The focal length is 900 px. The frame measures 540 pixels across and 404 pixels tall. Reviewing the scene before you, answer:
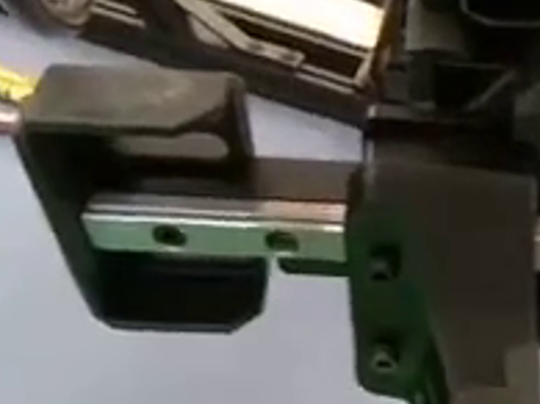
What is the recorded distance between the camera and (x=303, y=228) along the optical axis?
0.532 feet

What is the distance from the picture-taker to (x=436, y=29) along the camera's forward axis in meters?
0.158

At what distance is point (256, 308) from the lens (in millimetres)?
189

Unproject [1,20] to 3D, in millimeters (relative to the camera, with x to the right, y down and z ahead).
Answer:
(-146, -101, 567)

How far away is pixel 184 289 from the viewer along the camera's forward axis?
0.623 ft

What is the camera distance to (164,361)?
369mm

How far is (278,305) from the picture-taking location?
408mm

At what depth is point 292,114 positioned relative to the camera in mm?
549

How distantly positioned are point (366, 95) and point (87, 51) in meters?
0.160

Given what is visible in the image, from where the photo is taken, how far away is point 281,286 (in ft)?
1.377

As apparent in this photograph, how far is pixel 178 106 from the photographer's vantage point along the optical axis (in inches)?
5.96

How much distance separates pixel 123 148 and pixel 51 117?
0.064ft

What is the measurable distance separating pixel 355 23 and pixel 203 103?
0.548 meters

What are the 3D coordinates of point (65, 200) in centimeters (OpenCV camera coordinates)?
(-3.3, 0.0, 16.5)

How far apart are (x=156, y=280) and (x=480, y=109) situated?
0.075 m

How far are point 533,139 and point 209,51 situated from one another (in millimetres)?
421

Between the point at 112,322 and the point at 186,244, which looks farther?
the point at 112,322

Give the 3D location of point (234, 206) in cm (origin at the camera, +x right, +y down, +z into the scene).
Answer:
(-0.6, 0.1, 16.6)
